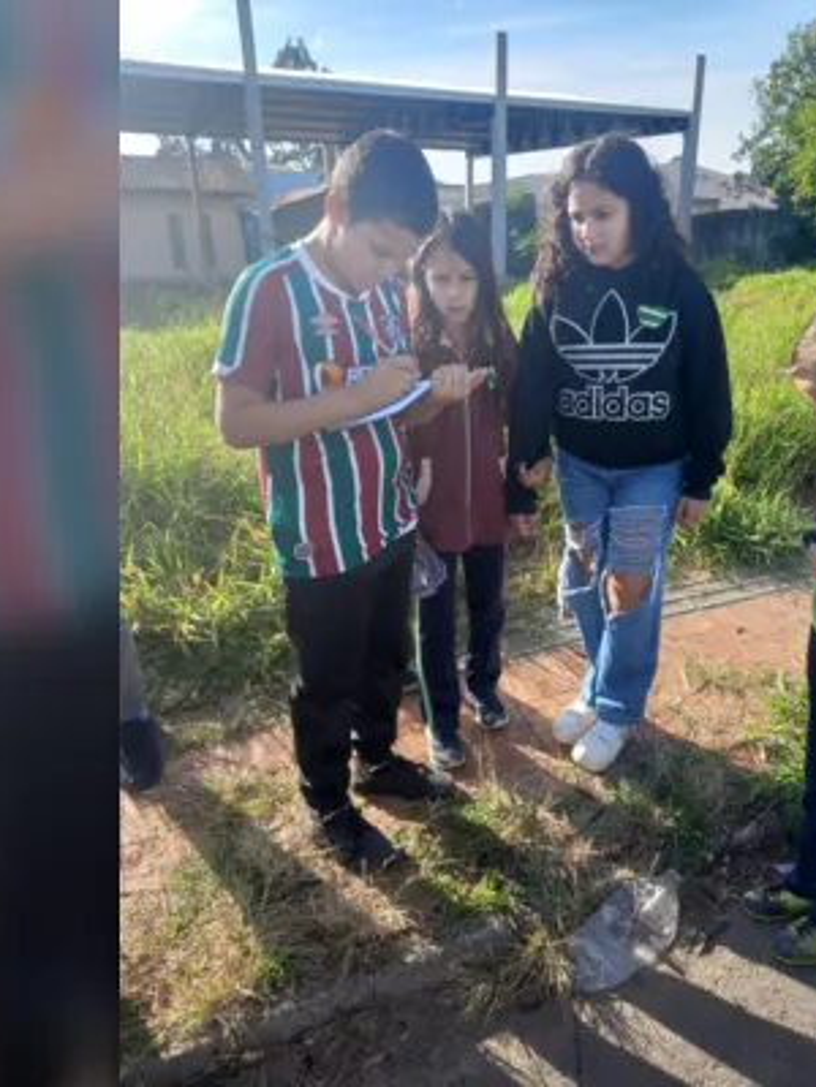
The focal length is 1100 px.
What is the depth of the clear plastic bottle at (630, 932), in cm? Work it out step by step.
Edge pixels: (679, 879), (572, 985)
True span ≈ 36.9 cm
Span in the image = √((679 - 572)² + (985 - 879)²) = 151 px
Depth = focal length × true span / span in the image = 1100 × 36.9 / 151 = 268.8 cm
